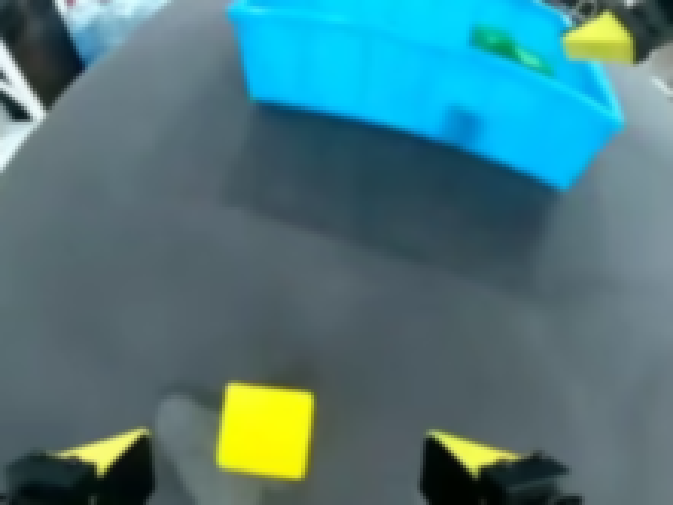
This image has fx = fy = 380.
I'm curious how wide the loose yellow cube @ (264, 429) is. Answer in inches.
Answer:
1.2 inches
